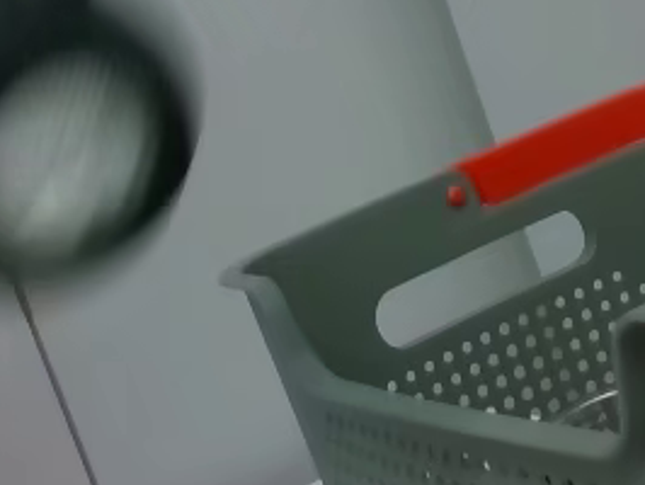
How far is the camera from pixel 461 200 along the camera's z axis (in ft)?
2.108

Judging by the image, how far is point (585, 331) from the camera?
2.156 ft

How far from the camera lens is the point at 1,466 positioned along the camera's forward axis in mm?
877

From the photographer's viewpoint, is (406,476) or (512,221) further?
(512,221)

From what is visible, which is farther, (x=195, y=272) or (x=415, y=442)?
(x=195, y=272)

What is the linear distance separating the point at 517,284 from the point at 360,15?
222 millimetres

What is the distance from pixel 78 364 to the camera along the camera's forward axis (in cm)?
89.6

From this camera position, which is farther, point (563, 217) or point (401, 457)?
point (563, 217)

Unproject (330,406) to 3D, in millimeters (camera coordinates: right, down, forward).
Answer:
(3, 55, 494)

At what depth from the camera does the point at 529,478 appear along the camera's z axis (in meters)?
0.399

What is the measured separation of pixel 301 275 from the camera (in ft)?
1.976

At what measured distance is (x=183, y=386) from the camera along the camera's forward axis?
0.924m

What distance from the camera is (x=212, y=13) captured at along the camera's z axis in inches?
36.46

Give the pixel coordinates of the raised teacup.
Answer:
(37, 139)

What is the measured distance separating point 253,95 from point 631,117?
0.331m

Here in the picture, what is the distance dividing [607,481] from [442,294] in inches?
25.39

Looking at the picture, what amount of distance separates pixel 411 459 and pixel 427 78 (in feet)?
1.836

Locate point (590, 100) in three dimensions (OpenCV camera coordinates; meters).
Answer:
(0.151, -0.080, 0.822)
